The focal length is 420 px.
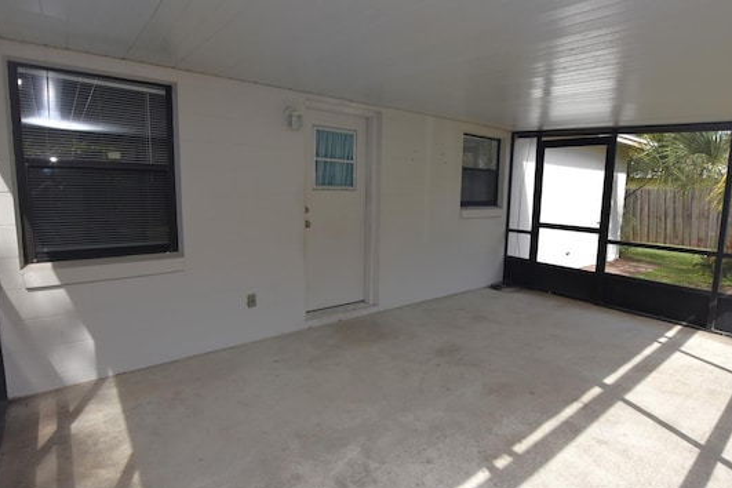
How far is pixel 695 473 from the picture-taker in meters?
2.02

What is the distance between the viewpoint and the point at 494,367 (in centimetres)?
321

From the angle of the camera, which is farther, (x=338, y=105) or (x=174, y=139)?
(x=338, y=105)

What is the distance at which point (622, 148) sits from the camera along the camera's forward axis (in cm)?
505

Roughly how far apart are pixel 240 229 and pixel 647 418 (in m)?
3.18

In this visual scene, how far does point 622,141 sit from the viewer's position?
16.2 ft

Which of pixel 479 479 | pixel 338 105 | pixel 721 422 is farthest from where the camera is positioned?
pixel 338 105

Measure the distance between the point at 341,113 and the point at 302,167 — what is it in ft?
2.52

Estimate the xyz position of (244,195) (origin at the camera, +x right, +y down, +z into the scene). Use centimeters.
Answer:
(-99, -40, 349)

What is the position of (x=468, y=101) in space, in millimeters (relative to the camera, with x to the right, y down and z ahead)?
(946, -1317, 3776)

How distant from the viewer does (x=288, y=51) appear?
8.46ft

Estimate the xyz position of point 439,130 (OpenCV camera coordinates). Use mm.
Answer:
(860, -1328, 4801)

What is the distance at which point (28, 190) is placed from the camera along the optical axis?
2729 millimetres

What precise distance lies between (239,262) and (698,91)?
379cm

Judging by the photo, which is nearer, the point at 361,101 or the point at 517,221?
the point at 361,101

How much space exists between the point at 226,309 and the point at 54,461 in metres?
1.51

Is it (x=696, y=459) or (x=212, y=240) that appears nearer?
(x=696, y=459)

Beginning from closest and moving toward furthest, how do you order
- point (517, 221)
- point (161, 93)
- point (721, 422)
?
point (721, 422) → point (161, 93) → point (517, 221)

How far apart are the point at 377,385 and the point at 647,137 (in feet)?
16.9

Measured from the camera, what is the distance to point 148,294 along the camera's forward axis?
3.15 m

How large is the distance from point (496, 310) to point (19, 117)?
438 cm

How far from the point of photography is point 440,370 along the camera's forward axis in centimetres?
317

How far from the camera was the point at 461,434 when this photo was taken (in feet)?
7.72
